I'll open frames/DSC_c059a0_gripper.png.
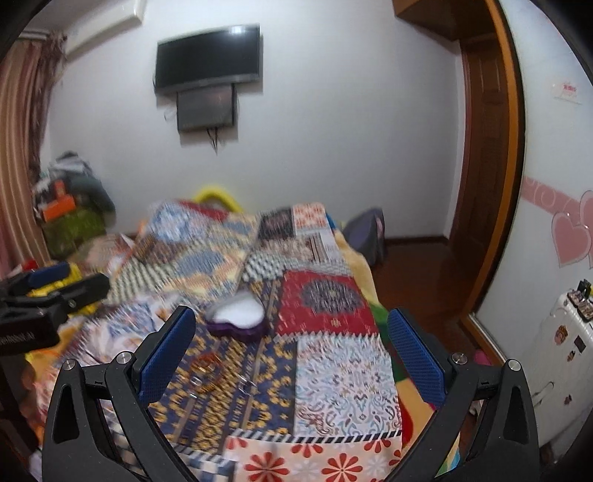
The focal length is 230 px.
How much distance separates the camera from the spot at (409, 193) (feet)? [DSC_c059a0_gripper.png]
5.5 feet
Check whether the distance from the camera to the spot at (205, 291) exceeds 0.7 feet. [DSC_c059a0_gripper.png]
Yes
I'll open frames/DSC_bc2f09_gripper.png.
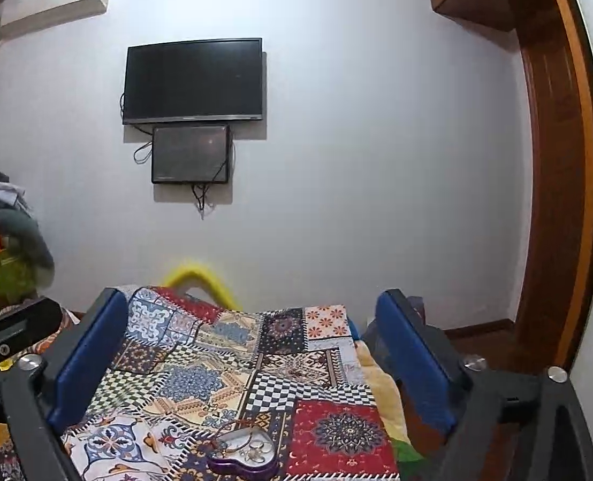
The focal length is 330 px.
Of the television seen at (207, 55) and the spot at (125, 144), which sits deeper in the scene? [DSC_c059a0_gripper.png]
The spot at (125, 144)
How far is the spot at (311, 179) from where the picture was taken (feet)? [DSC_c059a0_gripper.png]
5.2 feet
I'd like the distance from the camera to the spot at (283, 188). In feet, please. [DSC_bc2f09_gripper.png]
5.4 feet
